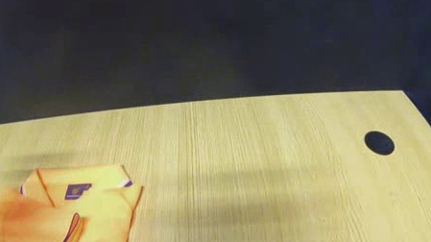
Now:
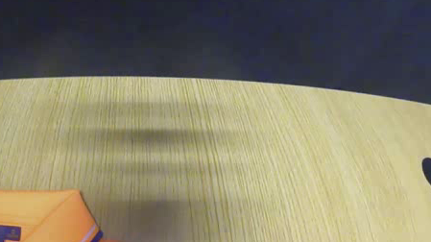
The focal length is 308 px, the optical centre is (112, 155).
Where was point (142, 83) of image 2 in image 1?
[160, 108]
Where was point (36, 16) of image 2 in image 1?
[93, 77]
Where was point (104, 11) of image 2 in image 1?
[127, 71]
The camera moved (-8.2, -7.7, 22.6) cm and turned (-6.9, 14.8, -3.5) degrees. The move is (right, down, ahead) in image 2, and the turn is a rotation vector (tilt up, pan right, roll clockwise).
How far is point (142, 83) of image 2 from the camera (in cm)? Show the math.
Same point in image 1: (160, 108)
Lens distortion: too large to triangulate
Estimated depth ≈ 33.7 cm
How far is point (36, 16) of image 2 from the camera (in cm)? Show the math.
Same point in image 1: (93, 77)
Lens distortion: too large to triangulate
Estimated depth ≈ 25.3 cm
